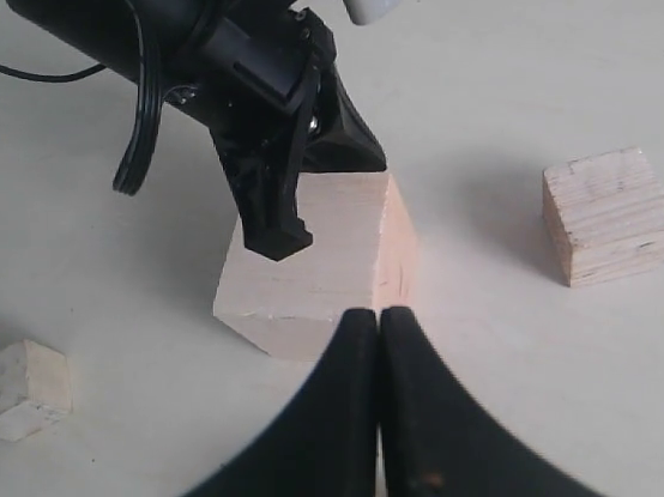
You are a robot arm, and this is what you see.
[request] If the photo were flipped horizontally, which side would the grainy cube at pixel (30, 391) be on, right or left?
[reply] right
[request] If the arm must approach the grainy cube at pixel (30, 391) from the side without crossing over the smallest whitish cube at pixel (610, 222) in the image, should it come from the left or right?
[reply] left
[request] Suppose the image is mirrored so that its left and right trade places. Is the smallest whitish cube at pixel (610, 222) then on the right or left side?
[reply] left
